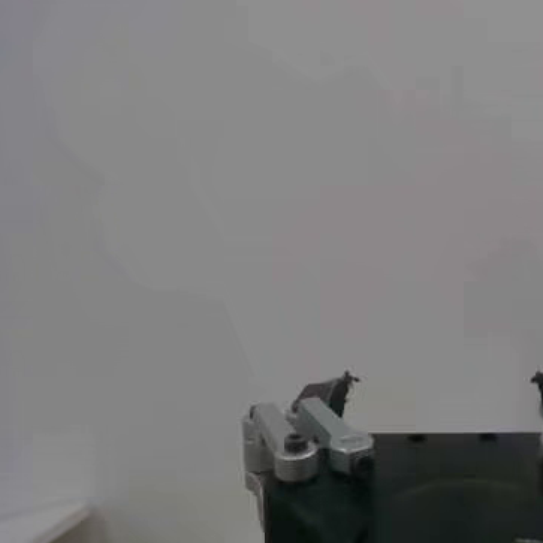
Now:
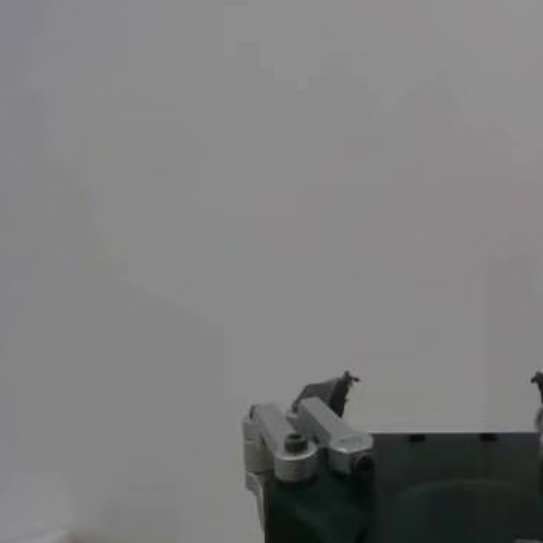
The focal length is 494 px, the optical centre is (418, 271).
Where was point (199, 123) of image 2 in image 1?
[212, 111]
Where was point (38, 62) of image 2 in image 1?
[53, 48]
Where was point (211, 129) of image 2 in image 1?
[223, 118]
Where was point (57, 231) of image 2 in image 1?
[71, 215]
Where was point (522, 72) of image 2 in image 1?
[531, 66]
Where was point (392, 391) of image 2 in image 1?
[397, 377]
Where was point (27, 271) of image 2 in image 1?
[42, 255]
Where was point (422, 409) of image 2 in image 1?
[426, 395]
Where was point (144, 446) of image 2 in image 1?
[155, 427]
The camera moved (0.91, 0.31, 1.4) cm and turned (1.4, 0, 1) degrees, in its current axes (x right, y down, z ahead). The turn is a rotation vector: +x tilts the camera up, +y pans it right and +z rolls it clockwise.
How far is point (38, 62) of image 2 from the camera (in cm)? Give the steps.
Same point in image 1: (53, 48)
Lens distortion: too large to triangulate
Estimated depth ≈ 62.2 cm
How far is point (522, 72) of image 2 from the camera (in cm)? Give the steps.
Same point in image 1: (531, 66)
Lens distortion: small
Without the rotation = (531, 66) rotated by (-1.4, 0, -1) degrees = (526, 78)
Shift in y = 78 - 72 = 6 px, too small to triangulate
Estimated depth ≈ 66.3 cm
